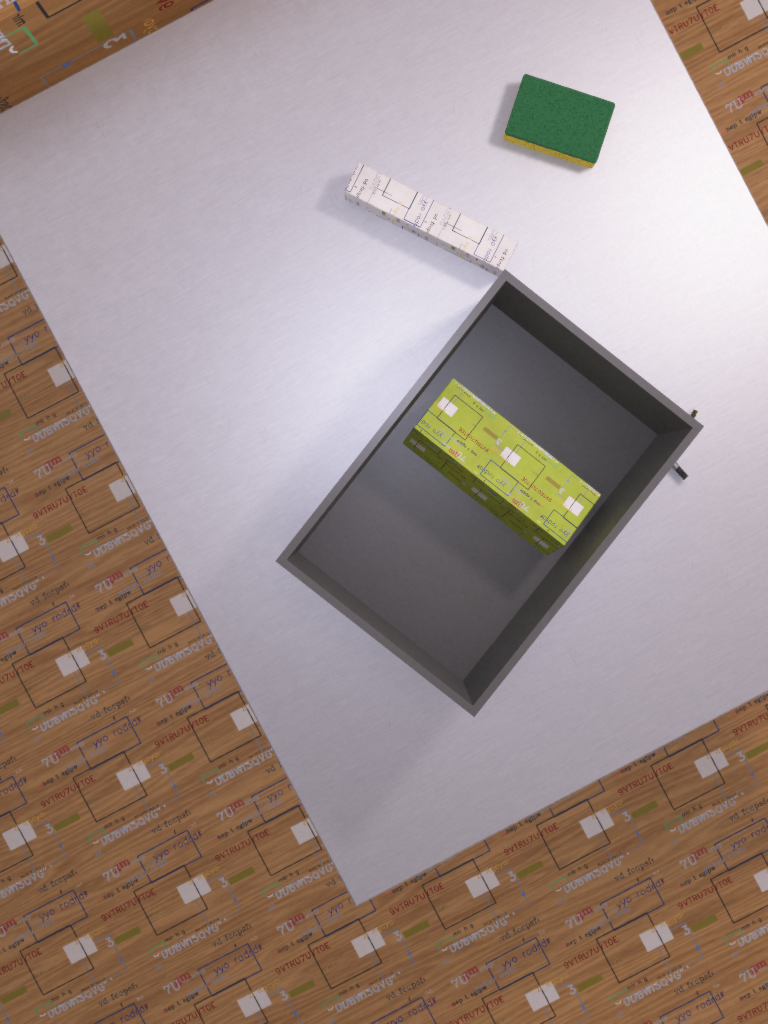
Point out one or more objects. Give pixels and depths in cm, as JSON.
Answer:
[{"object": "sponge", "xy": [559, 121], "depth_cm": 142.5}]

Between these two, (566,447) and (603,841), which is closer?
(566,447)

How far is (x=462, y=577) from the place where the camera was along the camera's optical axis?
4.795 ft

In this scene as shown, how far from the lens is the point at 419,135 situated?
145.4 centimetres

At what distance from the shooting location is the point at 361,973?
2.154 meters

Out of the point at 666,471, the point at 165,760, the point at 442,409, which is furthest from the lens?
the point at 165,760

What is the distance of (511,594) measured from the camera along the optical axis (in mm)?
1462

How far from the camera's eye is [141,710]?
214.5cm

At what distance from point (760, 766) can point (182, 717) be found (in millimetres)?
987

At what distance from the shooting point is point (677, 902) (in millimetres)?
2151

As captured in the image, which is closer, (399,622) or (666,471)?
(666,471)

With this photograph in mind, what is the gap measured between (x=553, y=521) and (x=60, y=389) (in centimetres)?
107.6

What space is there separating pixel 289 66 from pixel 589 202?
14.94 inches

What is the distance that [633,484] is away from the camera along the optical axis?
1368 millimetres

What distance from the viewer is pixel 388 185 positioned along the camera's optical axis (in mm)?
1412

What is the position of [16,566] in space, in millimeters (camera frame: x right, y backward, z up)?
(-624, -2140, -92)

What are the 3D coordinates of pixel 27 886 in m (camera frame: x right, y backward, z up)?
(-0.608, -2.151, -0.639)

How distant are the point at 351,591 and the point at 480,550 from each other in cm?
15.7
